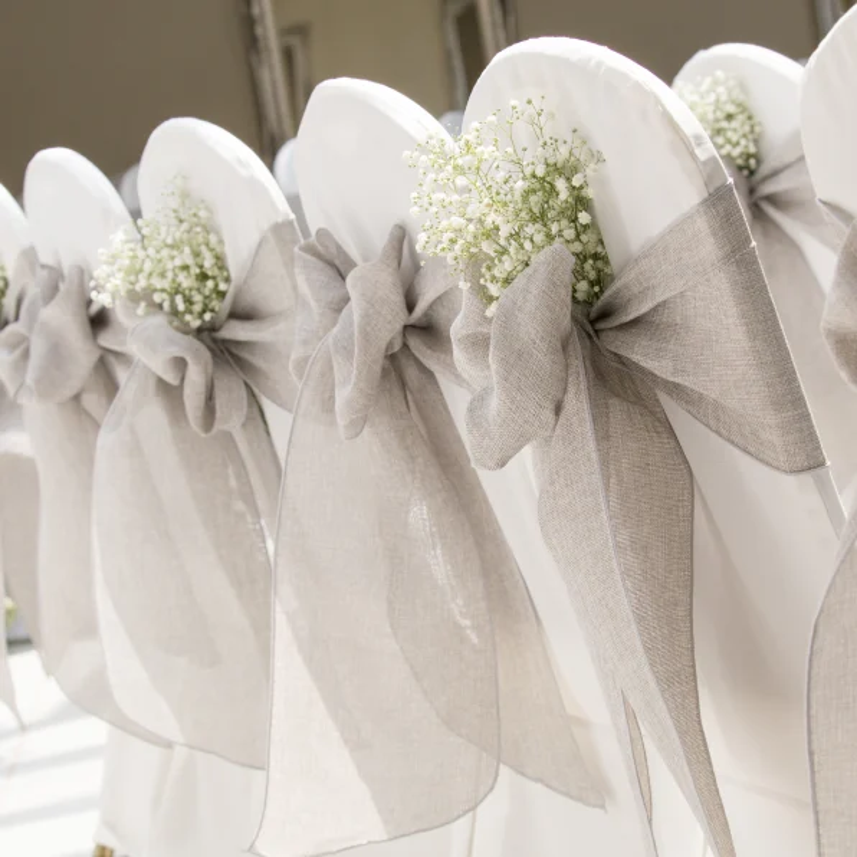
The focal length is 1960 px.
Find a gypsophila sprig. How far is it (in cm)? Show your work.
Pixel: (508, 200)
Edge pixels: (413, 151), (608, 260)
Apparent size = √((608 - 413)² + (260 - 151)²) = 223 px
Physical size ≈ 18.0 cm
Depth = focal length × physical size / apparent size = 1960 × 18.0 / 223 = 158.2 cm
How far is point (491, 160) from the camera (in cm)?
158.0
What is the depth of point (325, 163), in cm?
183.1
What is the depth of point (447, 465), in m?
1.869
